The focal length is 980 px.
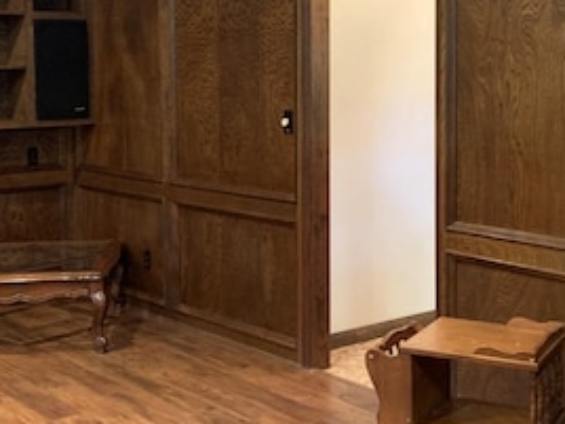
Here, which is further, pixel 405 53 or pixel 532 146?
pixel 405 53

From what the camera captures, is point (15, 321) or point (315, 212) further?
point (15, 321)

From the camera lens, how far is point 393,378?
290cm

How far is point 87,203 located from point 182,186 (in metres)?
1.08

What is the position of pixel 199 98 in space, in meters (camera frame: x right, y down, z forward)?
(-0.43, -0.59, 5.06)

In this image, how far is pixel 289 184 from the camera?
4.57 m

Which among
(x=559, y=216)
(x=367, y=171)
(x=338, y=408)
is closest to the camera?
(x=559, y=216)

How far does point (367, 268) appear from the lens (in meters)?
5.01

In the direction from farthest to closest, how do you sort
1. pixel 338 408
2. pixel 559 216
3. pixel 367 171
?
pixel 367 171, pixel 338 408, pixel 559 216

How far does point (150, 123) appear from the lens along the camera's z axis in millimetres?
5428

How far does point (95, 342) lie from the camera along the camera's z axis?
489cm

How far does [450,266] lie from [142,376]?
5.05ft

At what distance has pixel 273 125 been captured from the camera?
4.62 m

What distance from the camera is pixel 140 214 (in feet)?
18.4

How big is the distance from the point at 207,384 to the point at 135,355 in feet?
1.86

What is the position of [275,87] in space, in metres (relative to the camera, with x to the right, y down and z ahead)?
(-0.04, -0.59, 4.58)

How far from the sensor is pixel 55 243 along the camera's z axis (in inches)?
211

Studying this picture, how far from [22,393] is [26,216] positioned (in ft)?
6.45

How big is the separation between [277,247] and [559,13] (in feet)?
6.19

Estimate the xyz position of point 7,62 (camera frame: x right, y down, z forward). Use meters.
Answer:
(-1.64, -0.89, 5.78)

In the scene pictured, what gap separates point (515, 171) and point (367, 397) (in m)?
1.24

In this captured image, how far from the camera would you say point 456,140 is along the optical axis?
3.73 metres

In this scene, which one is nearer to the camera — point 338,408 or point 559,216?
point 559,216
